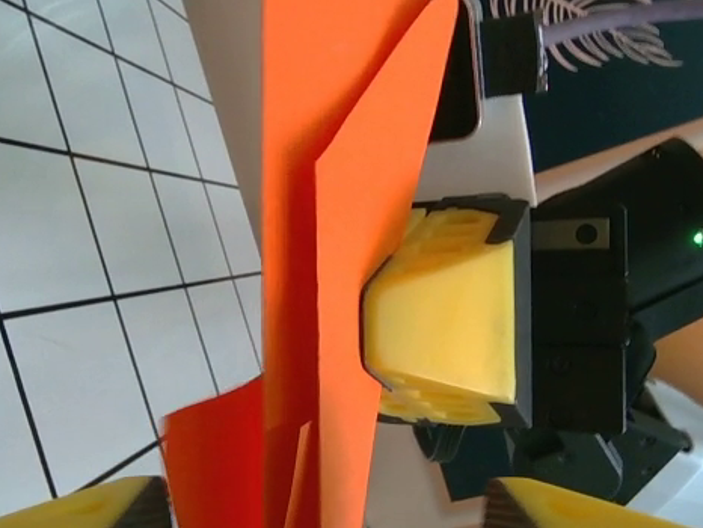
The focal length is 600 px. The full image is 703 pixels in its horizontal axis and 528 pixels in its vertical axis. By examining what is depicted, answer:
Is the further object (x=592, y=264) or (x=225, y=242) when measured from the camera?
(x=225, y=242)

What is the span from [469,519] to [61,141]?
61.9cm

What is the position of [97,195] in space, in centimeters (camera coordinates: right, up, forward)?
(-17.6, 4.8, 40.6)

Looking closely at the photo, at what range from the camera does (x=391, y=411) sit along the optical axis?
152 millimetres

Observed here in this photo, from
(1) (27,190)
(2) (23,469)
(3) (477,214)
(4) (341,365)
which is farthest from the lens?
(1) (27,190)

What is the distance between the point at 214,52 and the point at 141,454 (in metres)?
0.540

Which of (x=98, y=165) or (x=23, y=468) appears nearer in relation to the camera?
(x=23, y=468)

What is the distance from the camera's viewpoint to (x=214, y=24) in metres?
0.751

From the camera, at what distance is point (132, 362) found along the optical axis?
384 mm

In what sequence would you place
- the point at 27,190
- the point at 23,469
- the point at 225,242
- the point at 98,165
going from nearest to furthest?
the point at 23,469, the point at 27,190, the point at 98,165, the point at 225,242

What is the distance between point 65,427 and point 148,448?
7.4 cm

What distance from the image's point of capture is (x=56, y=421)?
30.4cm

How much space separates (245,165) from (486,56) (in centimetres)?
56.0

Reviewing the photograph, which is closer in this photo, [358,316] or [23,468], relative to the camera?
[358,316]

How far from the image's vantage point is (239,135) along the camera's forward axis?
0.720 meters

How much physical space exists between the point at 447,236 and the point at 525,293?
0.025 meters

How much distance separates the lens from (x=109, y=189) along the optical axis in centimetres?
42.3

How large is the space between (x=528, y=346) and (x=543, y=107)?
597mm

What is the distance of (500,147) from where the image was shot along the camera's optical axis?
18.5cm

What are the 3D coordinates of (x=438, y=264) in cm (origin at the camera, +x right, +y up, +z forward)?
(1.7, 0.0, 12.2)

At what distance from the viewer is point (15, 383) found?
0.286 m

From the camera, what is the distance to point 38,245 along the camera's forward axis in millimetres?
334

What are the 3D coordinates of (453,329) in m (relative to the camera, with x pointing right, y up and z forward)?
(0.020, -0.013, 0.121)
